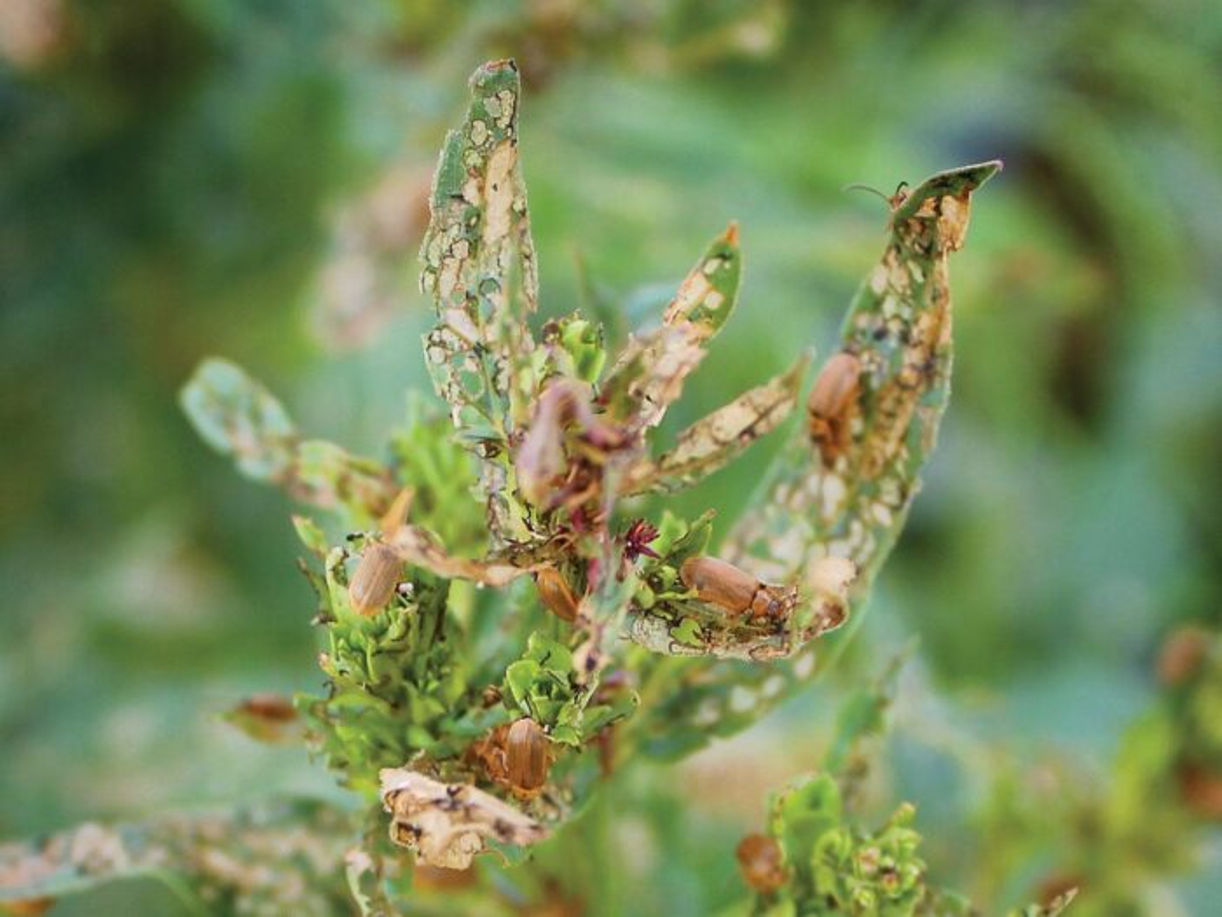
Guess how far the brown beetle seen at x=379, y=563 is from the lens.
around 10.0 cm
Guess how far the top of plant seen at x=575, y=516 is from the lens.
around 9.8 cm
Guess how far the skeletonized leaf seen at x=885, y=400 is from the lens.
around 11.5 cm
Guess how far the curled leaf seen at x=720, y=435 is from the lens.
around 10.3 cm
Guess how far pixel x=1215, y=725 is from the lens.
around 14.5 cm
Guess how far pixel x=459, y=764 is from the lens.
around 10.6 cm
